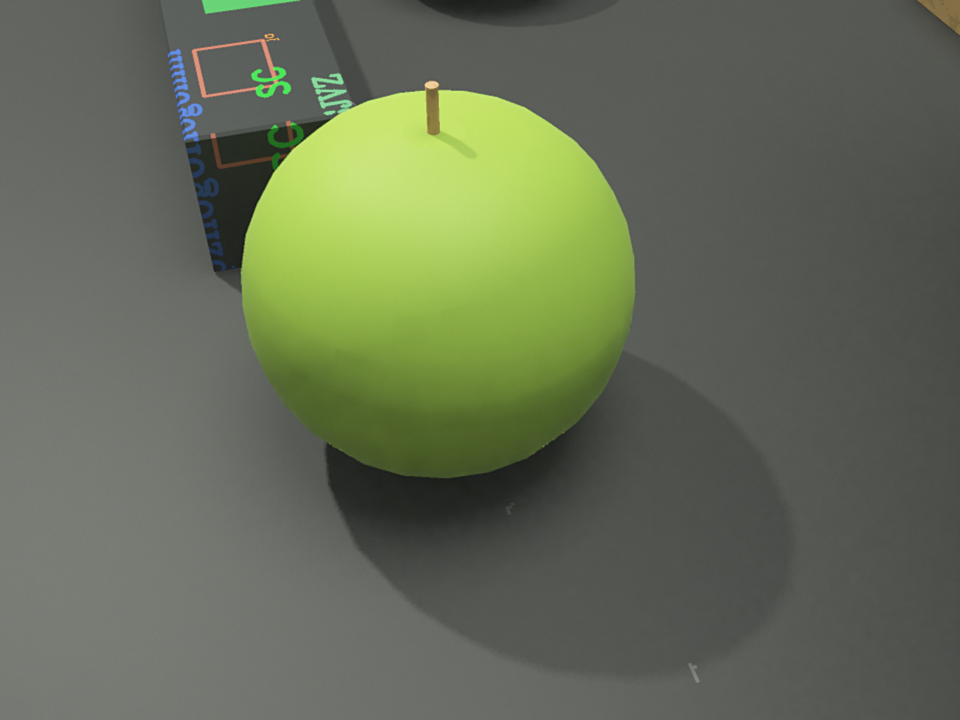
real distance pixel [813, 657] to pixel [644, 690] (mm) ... 35
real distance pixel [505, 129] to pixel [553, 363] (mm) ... 47
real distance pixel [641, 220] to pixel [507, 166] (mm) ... 117
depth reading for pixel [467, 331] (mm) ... 202
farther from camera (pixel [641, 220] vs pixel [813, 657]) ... pixel [641, 220]
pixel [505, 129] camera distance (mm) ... 218
